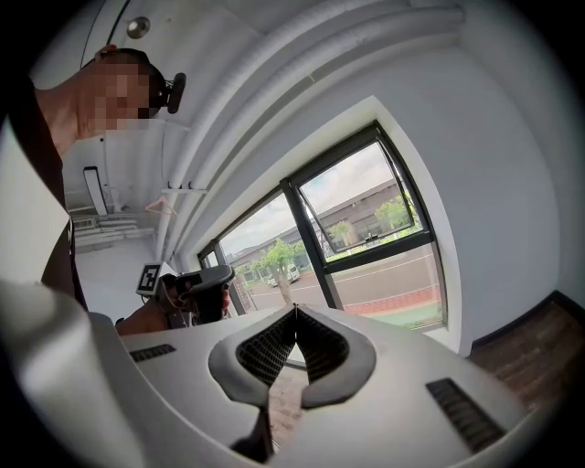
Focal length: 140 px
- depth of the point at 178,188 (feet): 3.2
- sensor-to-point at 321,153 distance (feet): 3.2
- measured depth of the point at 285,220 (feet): 4.5
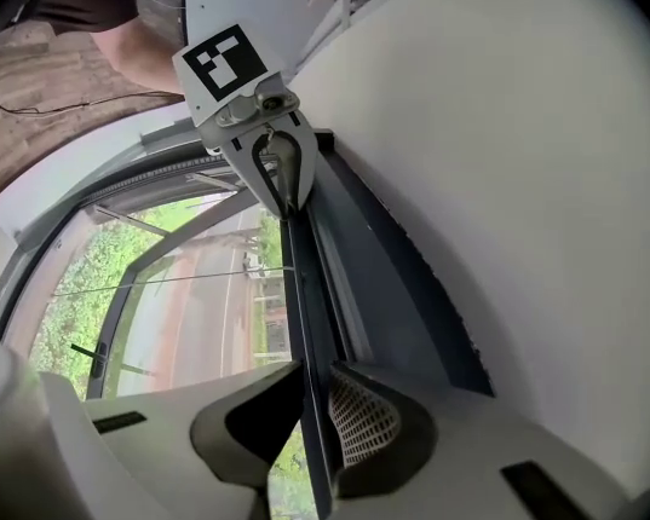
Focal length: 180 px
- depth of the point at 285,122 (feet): 0.5
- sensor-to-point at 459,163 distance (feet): 0.3
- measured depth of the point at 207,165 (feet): 1.2
